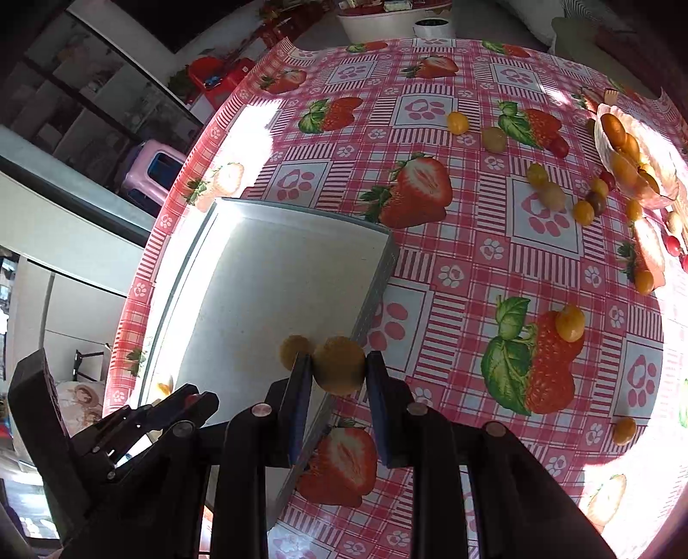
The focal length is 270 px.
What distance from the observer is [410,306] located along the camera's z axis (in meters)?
0.190

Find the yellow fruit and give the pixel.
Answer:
(293,348)

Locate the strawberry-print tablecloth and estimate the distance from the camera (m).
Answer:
(430, 108), 0.231 m

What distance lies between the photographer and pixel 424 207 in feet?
0.676

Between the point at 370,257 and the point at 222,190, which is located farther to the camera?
the point at 222,190

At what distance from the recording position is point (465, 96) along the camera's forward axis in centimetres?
22.2

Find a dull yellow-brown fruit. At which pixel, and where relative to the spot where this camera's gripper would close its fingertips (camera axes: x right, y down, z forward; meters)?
(340, 370), offset (0.000, -0.004, -0.020)

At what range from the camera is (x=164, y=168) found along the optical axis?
117.7 centimetres

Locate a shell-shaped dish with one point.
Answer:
(637, 172)

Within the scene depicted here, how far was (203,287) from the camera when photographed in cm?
27.2

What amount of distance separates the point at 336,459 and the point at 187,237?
0.304 metres

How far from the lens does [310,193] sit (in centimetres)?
25.6

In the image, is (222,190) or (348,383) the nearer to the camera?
(348,383)

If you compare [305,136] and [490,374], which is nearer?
[490,374]

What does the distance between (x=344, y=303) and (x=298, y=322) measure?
0.042m

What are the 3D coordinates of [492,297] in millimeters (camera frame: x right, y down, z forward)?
(112, 3, 168)

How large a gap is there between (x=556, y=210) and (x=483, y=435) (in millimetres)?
205

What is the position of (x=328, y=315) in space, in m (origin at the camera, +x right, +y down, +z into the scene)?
(-0.007, 0.017, 0.207)

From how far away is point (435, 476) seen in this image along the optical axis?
1.93 inches

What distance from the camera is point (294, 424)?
0.074 m

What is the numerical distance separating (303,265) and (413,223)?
100mm
